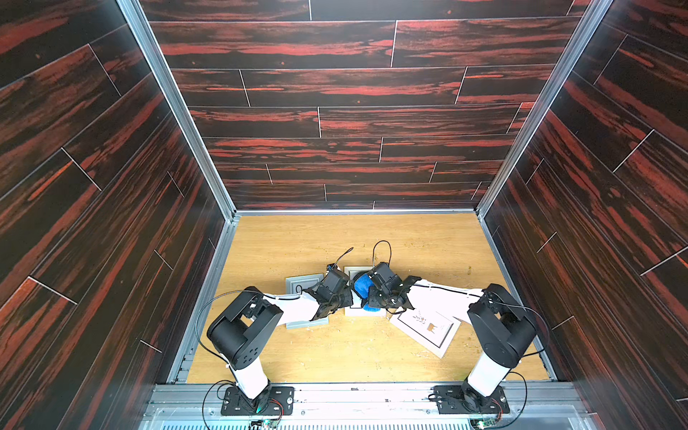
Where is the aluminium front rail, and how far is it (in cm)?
(313, 405), 74.8 cm
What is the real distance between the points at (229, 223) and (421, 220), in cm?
91.1
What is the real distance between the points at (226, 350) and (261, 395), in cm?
26.4
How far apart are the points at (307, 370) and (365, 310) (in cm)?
26.2
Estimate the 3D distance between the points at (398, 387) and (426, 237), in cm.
60.3
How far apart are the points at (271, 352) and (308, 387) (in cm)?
16.1
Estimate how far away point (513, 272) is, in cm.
103.4
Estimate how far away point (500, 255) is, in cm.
113.4
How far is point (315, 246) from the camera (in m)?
1.110
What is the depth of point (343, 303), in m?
0.848
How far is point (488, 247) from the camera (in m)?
1.108
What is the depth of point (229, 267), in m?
1.053
